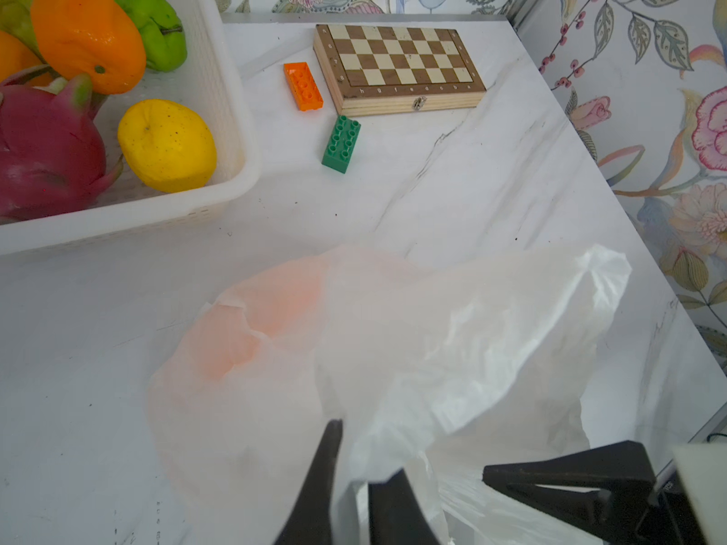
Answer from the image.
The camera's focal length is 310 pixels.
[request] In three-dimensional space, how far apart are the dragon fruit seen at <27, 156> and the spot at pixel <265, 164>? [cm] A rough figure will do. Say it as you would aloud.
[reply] Nineteen centimetres.
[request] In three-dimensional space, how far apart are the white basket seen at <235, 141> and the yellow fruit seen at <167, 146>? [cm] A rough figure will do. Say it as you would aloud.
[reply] Six centimetres.
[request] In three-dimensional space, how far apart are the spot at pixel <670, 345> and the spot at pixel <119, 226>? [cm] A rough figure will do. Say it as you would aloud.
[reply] Sixty-eight centimetres.
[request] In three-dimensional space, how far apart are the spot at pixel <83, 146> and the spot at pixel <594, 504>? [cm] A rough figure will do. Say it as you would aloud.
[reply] Forty-two centimetres.
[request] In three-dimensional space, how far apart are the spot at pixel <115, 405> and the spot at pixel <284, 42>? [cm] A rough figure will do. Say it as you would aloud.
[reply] Forty-five centimetres.
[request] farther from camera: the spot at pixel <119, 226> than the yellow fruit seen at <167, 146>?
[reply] No.
